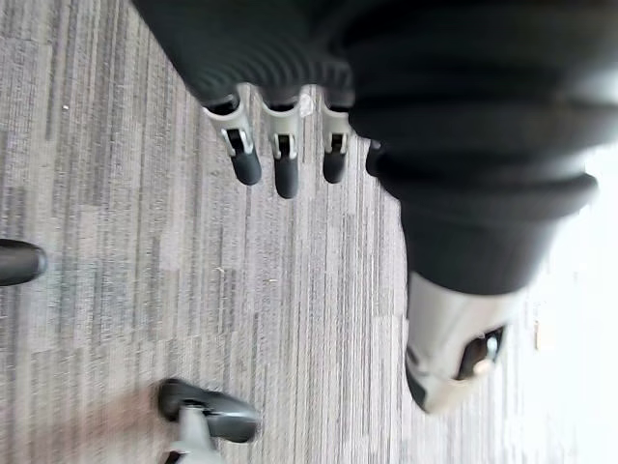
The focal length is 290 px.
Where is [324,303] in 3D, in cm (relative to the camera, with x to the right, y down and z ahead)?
(1.5, 15.2, 70.0)

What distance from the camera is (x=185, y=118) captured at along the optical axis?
22.15 inches

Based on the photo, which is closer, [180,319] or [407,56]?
[407,56]

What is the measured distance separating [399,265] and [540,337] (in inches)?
33.50

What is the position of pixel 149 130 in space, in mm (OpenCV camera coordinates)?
(-306, -196, 534)

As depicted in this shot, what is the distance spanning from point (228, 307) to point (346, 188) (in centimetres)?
39.2

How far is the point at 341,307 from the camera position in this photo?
0.72 m

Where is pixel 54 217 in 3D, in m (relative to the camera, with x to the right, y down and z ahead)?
(-0.423, -0.033, 0.472)

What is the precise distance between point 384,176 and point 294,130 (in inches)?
4.04

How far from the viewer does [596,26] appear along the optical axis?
0.139ft

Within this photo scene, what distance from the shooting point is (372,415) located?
762 mm

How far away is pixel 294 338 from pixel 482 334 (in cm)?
62.6

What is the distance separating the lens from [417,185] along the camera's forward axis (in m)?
0.07

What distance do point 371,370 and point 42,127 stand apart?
82.9 centimetres

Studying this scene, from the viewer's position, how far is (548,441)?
121.7 cm

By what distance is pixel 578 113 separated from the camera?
0.163ft

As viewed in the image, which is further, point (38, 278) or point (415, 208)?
point (38, 278)

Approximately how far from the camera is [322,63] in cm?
7.2

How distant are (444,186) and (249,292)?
0.59 m

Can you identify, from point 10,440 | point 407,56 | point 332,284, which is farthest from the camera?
point 332,284

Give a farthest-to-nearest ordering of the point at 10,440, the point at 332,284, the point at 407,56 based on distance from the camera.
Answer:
the point at 332,284 > the point at 10,440 > the point at 407,56

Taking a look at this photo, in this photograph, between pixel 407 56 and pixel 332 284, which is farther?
pixel 332 284

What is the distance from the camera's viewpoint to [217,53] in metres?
0.08
